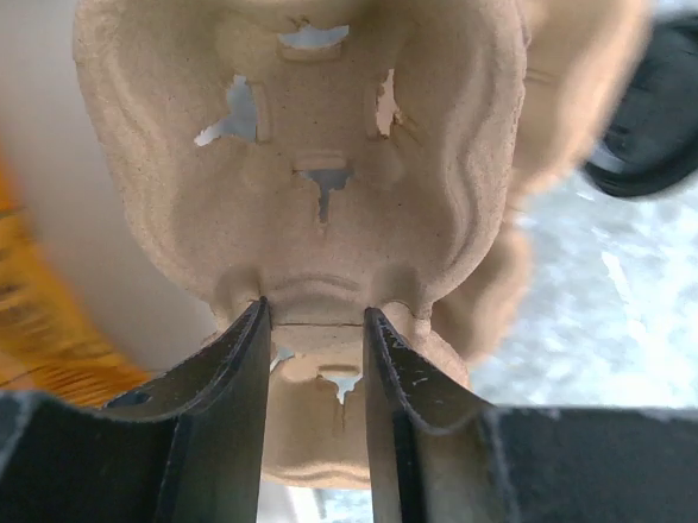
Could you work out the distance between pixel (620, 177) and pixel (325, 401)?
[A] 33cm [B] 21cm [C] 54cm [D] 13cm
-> B
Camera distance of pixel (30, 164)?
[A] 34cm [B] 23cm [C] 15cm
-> B
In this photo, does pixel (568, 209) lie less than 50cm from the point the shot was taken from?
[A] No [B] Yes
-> B
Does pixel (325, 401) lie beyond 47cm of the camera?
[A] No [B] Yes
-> A
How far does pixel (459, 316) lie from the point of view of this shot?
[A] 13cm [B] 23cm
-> B
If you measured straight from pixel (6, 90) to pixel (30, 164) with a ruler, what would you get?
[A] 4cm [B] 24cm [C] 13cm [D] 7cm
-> A
